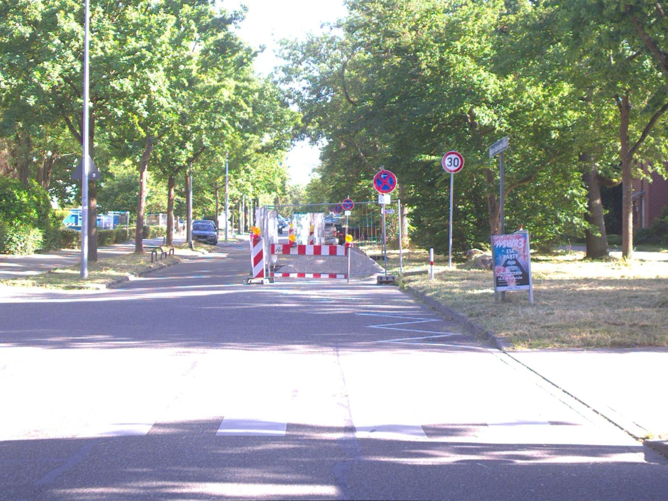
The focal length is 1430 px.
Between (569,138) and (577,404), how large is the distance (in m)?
32.4

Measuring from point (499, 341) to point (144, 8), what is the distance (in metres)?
29.7

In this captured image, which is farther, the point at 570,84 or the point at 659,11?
the point at 570,84

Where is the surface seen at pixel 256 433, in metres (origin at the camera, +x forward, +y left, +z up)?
(10.28, 0.55, -1.30)

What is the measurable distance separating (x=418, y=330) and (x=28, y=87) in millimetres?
26543

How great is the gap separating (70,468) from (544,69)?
32.8 m

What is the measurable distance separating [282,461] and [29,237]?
50.7 m

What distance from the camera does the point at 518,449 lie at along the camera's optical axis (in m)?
9.79

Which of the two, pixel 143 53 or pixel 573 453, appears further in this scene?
pixel 143 53

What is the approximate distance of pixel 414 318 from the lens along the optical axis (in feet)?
73.7

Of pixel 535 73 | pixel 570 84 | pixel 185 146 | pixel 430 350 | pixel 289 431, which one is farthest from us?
pixel 185 146

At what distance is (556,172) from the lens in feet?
167

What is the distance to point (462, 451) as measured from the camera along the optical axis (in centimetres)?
960

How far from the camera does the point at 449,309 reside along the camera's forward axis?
24809mm

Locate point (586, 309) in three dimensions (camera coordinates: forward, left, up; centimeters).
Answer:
(2066, -364, -85)

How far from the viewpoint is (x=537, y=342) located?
17.6m

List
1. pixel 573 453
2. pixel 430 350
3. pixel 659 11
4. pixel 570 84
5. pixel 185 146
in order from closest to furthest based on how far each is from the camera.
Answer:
pixel 573 453 → pixel 430 350 → pixel 659 11 → pixel 570 84 → pixel 185 146

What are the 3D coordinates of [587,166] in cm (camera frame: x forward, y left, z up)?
(4372, -774, 255)

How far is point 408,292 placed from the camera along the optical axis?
99.7 ft

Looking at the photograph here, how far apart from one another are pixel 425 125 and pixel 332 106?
31.5 meters

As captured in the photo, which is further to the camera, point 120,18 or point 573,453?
point 120,18

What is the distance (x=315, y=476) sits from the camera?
334 inches

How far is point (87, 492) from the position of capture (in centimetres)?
800
